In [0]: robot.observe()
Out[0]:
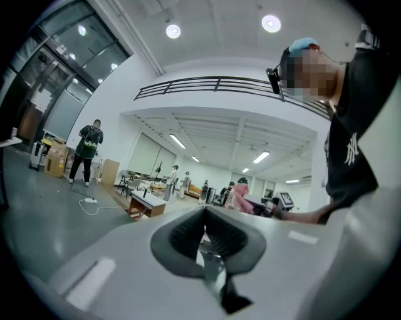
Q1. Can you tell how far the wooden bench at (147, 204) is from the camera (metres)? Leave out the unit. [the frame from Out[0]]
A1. 1.45

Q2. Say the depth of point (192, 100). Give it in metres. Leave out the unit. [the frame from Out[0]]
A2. 1.80

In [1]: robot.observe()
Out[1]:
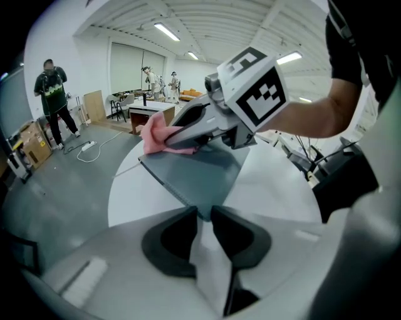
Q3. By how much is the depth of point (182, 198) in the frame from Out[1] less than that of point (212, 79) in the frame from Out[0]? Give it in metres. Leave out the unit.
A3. 2.03

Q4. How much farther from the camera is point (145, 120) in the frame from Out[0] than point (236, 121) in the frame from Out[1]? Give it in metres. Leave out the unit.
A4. 3.28

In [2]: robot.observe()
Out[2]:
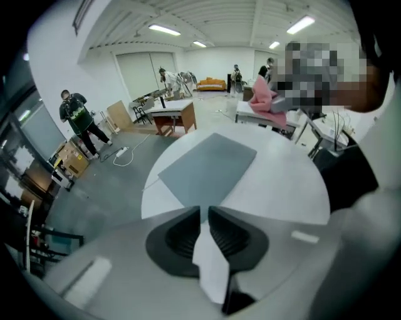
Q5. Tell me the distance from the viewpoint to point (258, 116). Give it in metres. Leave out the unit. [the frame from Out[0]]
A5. 1.46

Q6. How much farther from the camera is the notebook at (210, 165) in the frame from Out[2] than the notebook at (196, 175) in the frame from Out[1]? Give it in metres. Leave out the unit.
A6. 0.08

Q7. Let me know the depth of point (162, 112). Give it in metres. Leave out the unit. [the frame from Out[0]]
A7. 2.16

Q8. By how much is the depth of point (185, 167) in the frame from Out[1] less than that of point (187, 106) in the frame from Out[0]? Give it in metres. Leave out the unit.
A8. 1.64

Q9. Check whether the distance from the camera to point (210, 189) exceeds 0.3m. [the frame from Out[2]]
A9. no

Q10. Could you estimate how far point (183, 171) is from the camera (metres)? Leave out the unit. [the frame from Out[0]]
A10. 6.93

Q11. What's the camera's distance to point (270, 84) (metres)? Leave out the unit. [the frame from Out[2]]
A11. 0.15

